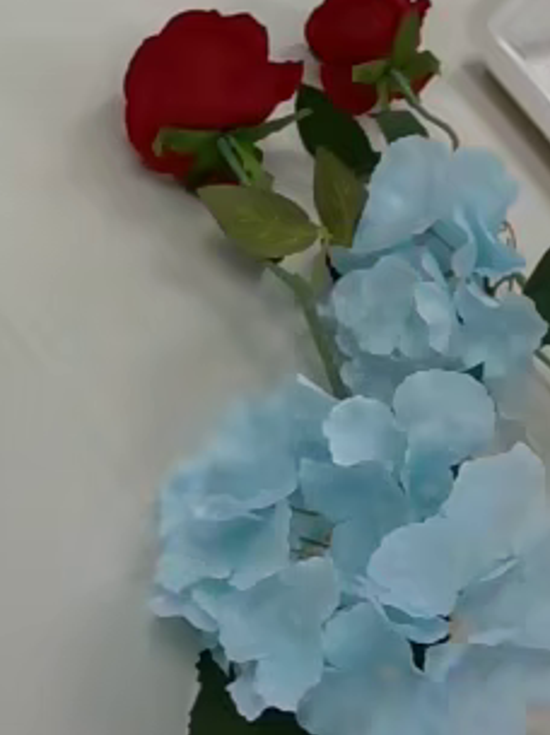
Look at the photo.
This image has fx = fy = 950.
1. Given pixel (x=199, y=671) and pixel (x=515, y=594), return the one farther from the camera.
1) pixel (x=515, y=594)
2) pixel (x=199, y=671)
2
2. Depth of pixel (x=476, y=430) from the viewer?
1) 30.4 cm
2) 19.4 cm
1
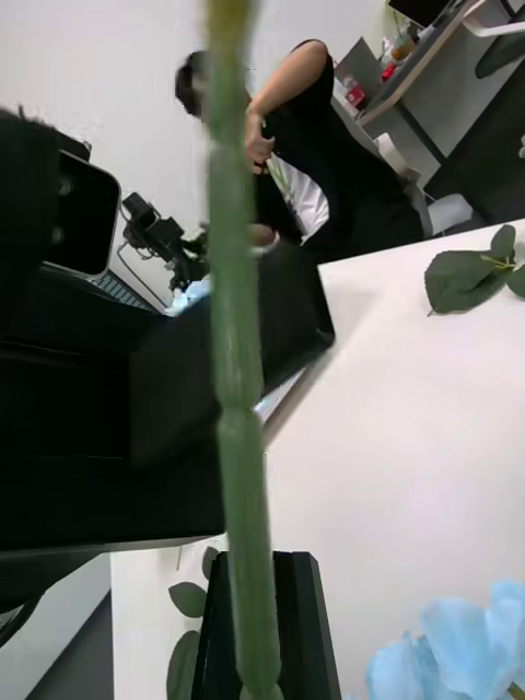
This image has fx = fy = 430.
3. Given pixel (x=175, y=669) and pixel (x=391, y=88), return the one farther from the camera.
1) pixel (x=391, y=88)
2) pixel (x=175, y=669)
1
4. Depth of pixel (x=59, y=611) from the viewer?
1) 244.7 cm
2) 119.9 cm
1
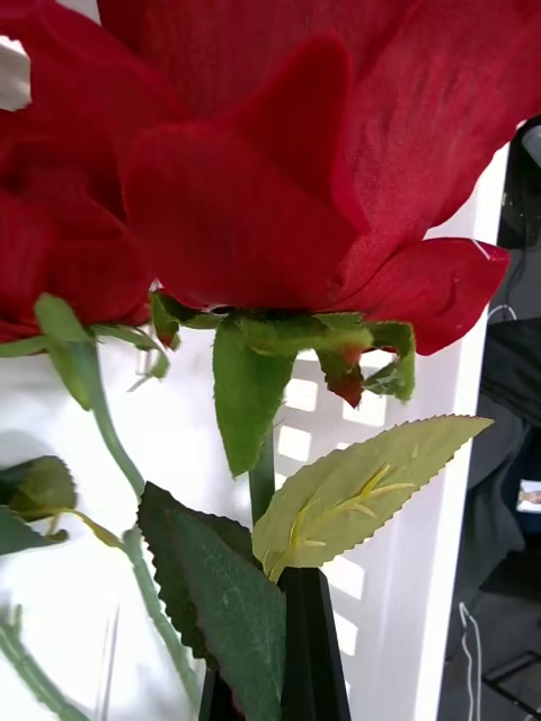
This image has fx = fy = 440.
5. Given pixel (x=185, y=352) and pixel (x=317, y=540), return the one farther from the camera.
1) pixel (x=317, y=540)
2) pixel (x=185, y=352)
2
6. Depth of pixel (x=104, y=675) from the viewer?
1) 19.1 cm
2) 101.9 cm
3) 33.4 cm
4) 58.3 cm
1
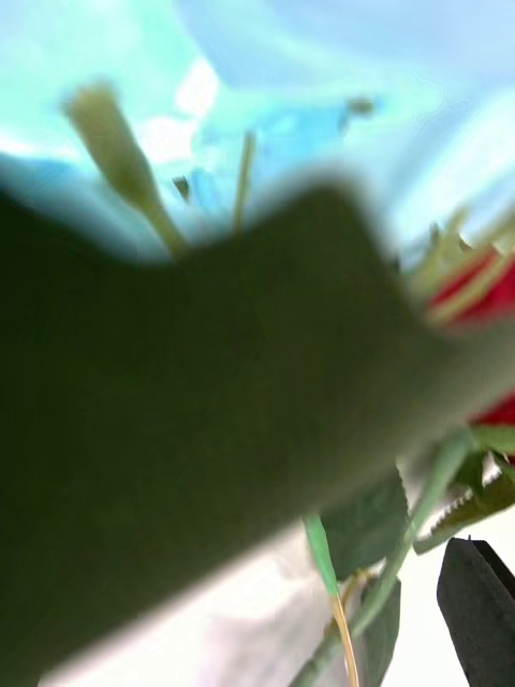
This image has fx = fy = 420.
7. Given pixel (x=455, y=142) and pixel (x=176, y=634), return the one farther from the camera.
1) pixel (x=455, y=142)
2) pixel (x=176, y=634)
1
8. Depth of pixel (x=414, y=684) from the viewer?
1) 17.0 cm
2) 4.4 cm
3) 8.6 cm
4) 33.6 cm
1
